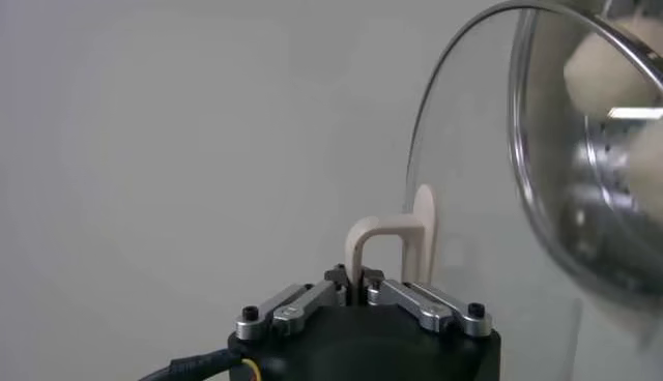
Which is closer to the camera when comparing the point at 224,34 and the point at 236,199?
the point at 224,34

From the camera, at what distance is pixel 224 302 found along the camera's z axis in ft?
2.068

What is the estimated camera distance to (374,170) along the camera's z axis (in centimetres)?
55.8

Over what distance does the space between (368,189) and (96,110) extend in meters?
0.472

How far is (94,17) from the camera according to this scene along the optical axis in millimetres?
527

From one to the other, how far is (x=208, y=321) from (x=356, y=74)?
518mm

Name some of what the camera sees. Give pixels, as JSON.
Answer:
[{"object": "baozi", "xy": [606, 67]}]

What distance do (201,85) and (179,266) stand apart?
0.323 metres

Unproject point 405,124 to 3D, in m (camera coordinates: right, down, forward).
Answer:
(0.112, -0.109, 0.537)

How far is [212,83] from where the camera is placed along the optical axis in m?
0.543

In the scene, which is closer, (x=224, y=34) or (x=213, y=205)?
(x=224, y=34)

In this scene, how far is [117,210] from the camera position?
602mm

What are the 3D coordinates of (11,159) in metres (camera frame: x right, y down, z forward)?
(-0.560, -0.058, 0.585)

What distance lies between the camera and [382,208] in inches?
22.45

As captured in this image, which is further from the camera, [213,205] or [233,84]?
[213,205]

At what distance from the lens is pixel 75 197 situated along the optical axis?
0.598m

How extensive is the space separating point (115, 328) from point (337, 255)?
0.465 m

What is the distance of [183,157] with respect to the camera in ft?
1.883
